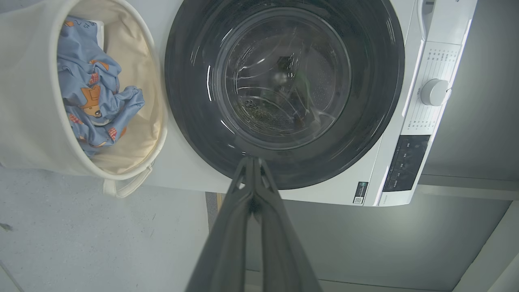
the white knob at (435, 94)_width ... 6.4 centimetres
camera-to-white knob at (435, 94) distance ... 41.4 centimetres
range the white knob at (435, 94) to the washing machine at (310, 84) ... 26.7 centimetres
